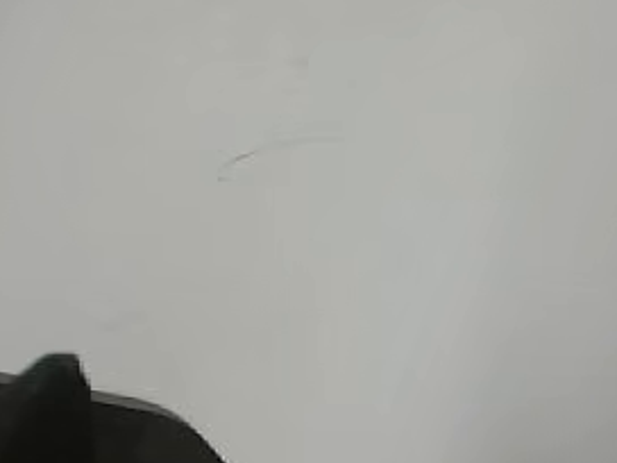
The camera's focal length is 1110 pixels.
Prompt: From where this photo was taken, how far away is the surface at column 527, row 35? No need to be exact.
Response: The distance from the camera to the surface at column 527, row 35 is 42cm.

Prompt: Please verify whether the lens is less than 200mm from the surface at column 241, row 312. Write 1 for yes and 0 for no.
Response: 0

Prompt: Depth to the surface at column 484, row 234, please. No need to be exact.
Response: From the lens, the surface at column 484, row 234 is about 39cm away.

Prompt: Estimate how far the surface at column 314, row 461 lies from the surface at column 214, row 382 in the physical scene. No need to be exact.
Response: A straight line from the surface at column 214, row 382 to the surface at column 314, row 461 would be 5cm long.

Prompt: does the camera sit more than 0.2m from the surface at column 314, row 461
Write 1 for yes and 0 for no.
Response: 1

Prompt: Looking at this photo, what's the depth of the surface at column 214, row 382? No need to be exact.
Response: Along the camera's viewing axis, the surface at column 214, row 382 is 38cm out.

